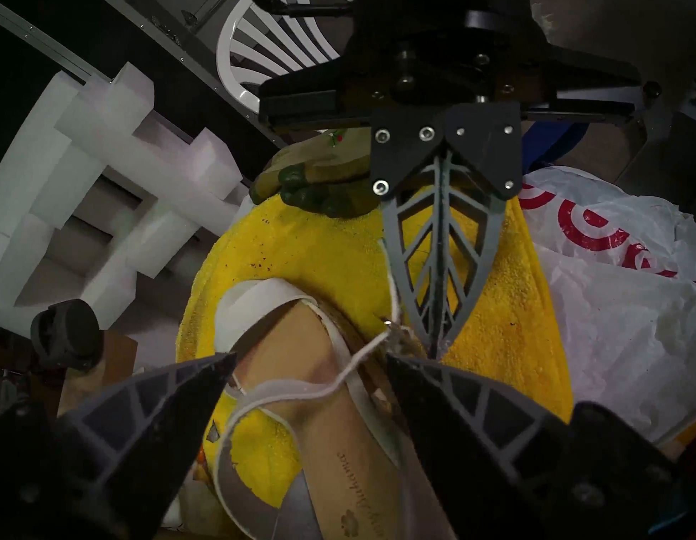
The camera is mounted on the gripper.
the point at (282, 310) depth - 9.4in
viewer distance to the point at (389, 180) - 4.7in
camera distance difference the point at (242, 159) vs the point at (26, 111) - 17.1in
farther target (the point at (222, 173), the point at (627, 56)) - the point at (627, 56)
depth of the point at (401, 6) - 3.8in
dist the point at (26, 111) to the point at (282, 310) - 42.1in
